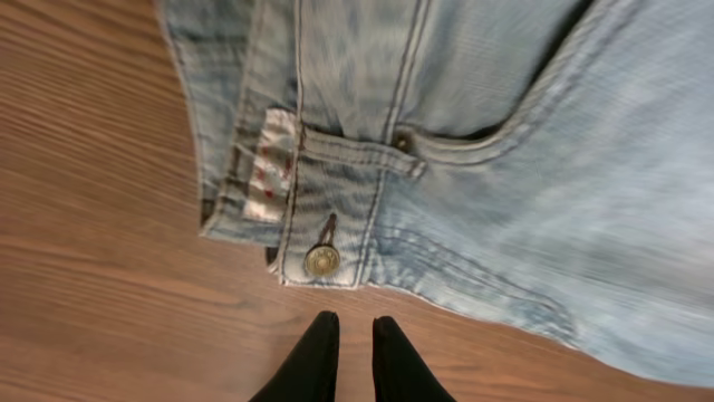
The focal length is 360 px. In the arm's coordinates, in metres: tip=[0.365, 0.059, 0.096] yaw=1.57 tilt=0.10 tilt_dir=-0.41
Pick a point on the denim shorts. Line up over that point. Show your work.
Denim shorts: at (464, 140)
Going straight down, the gripper lands at: (365, 163)
Gap right in the picture: about 0.048 m
Gap up in the picture: about 0.012 m
Picture right, in the arm's axes = (cos(yaw), sin(yaw)) = (cos(1.57), sin(1.57)) = (0.001, 1.000)
Picture up, in the arm's axes = (-sin(yaw), cos(yaw)) = (-1.000, 0.001)
Move = gap right * picture right + gap up * picture up = 0.048 * (0.001, 1.000) + 0.012 * (-1.000, 0.001) = (-0.012, 0.048) m
New position = tip + move = (0.365, 0.059) + (-0.012, 0.048) = (0.353, 0.107) m
Distance to move = sqrt((-0.012)^2 + 0.048^2) = 0.049 m
Already lined up (within 0.02 m)? 0.049 >= 0.02, so no
